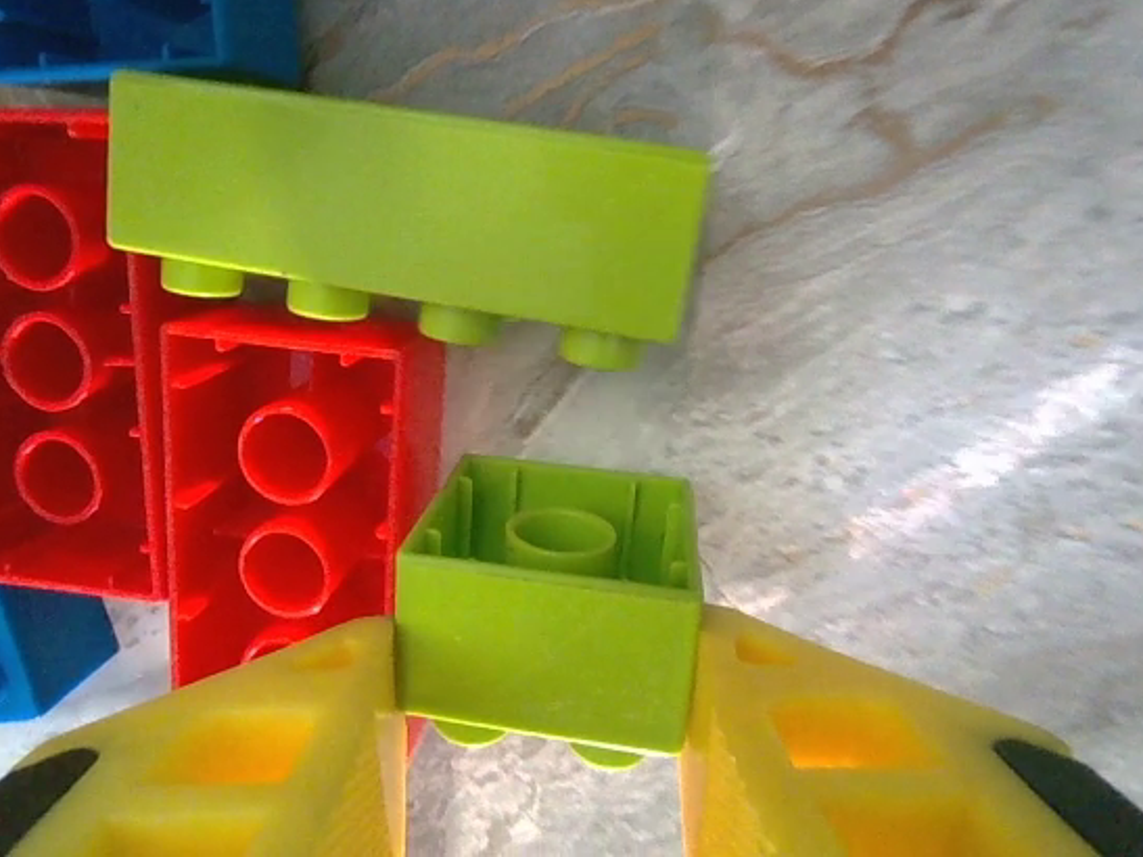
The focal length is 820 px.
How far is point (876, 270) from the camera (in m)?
0.107
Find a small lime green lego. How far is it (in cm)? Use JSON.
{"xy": [550, 611], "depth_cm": 8.4}
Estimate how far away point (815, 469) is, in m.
0.114
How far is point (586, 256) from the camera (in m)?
0.081
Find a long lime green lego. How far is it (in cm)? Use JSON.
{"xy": [406, 216], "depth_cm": 8.4}
